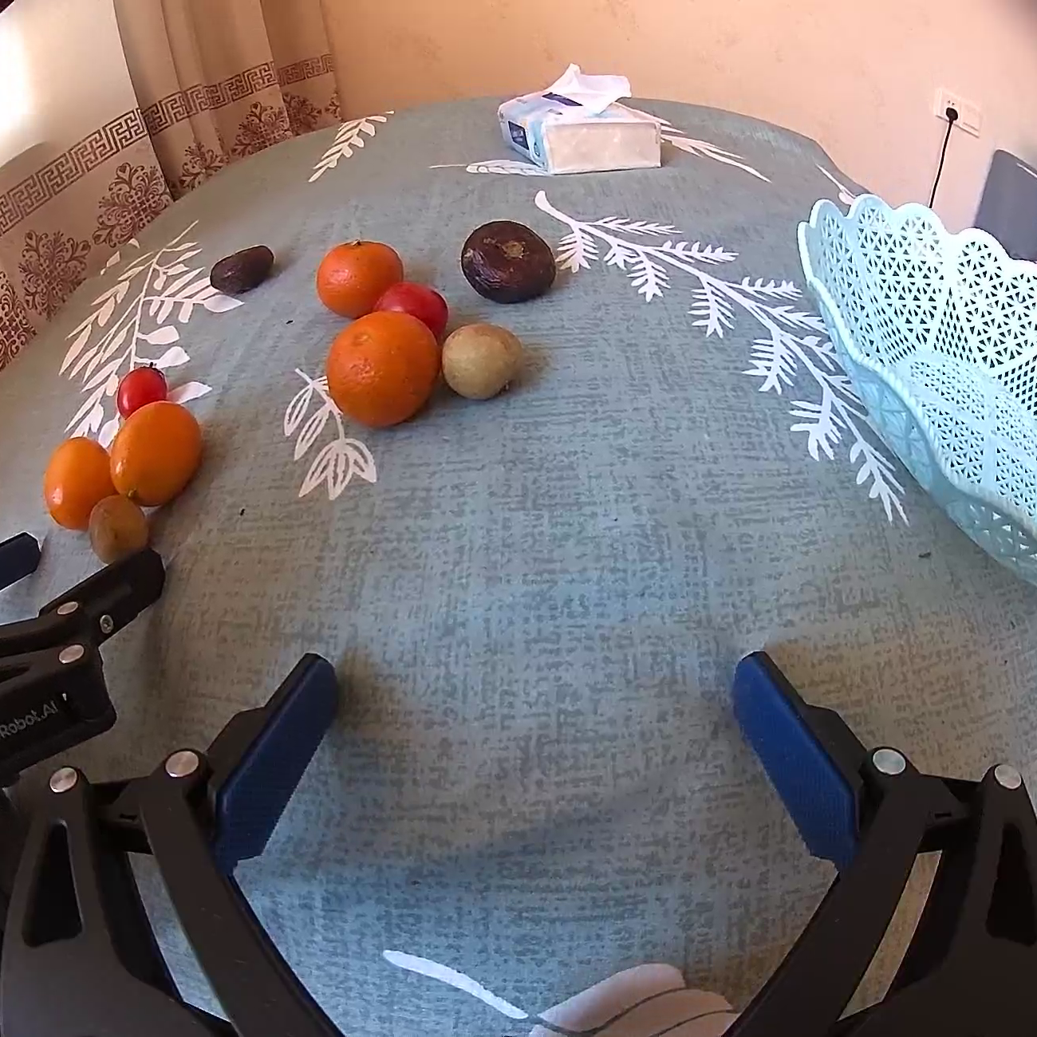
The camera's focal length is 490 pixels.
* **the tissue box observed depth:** 25.8 centimetres.
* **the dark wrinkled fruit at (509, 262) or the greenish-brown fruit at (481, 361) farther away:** The dark wrinkled fruit.
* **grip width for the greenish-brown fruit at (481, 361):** 2.7 centimetres.
